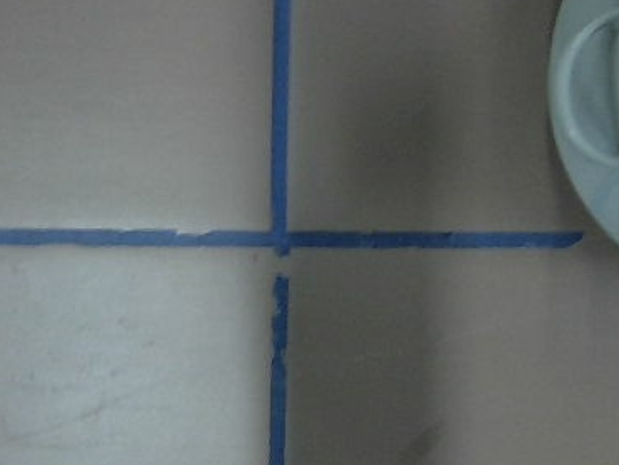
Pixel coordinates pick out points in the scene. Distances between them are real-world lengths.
dist the point at x=244, y=170 to the point at x=618, y=0? Write numbers in words.
Answer:
Twenty-two centimetres.
Tell me the distance from the viewpoint to the point at x=404, y=417. Write numbers in words.
Answer:
Forty-nine centimetres.
I want to know how far the point at x=231, y=114 is from the point at x=404, y=417. Write numbers in words.
Answer:
Twenty-two centimetres.
Can you tell how far the point at x=618, y=0 is from the camera? Write numbers in words.
Answer:
Thirty-five centimetres.
Is the point at x=231, y=114 less than 30 centimetres out from the lens?
Answer:
No.
